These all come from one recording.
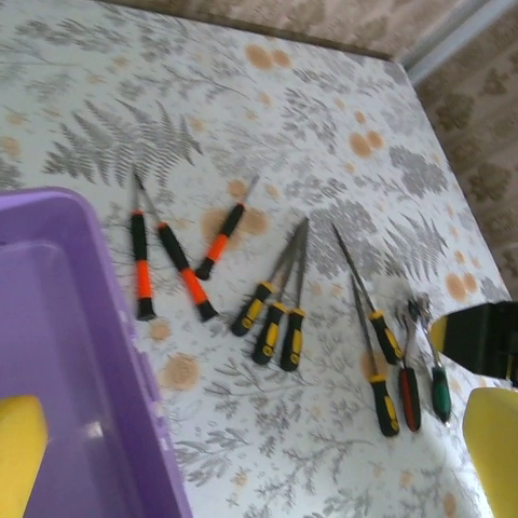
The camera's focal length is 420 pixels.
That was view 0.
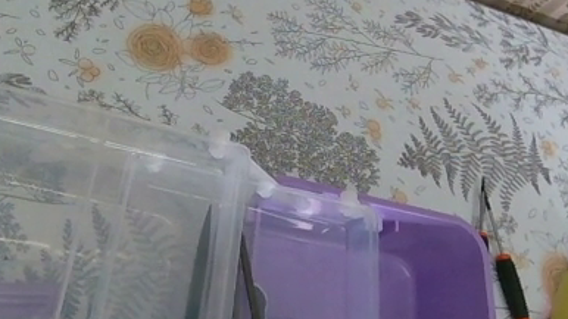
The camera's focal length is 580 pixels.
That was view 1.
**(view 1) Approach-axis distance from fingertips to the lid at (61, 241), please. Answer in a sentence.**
Only counting the approach direction, the lid at (61, 241) is forward of the fingertip plane by 19.0cm.

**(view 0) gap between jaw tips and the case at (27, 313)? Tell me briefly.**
Straight-line range from the fingertips to the case at (27, 313): 25.8cm.

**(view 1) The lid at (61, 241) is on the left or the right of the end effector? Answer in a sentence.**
In the photo, the lid at (61, 241) is found to the left of the gripper.

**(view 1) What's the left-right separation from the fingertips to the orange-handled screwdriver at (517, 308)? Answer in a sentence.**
Centering the tool tip on the orange-handled screwdriver at (517, 308) calls for a sideways translation of 18.7cm right.

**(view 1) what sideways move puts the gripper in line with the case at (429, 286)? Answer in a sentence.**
With respect to the gripper tips, the lateral displacement of the case at (429, 286) is 11.2cm right.

